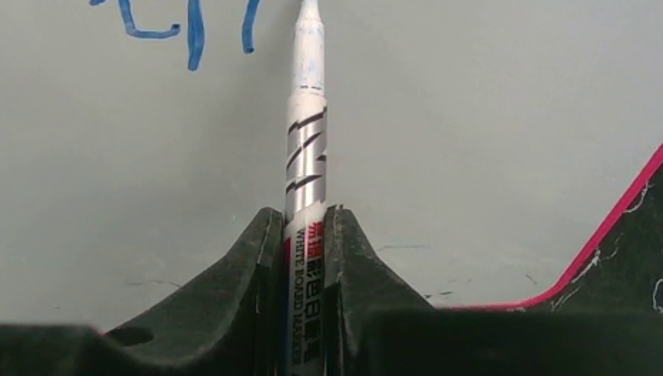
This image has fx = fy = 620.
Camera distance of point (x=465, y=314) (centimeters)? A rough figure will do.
4 cm.
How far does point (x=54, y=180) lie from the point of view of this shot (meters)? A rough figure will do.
0.21 m.
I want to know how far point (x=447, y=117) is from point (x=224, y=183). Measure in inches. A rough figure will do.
3 in.
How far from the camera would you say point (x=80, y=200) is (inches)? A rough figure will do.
9 in.
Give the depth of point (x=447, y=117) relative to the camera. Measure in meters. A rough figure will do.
0.21 m.
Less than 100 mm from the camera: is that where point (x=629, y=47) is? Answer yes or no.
No.
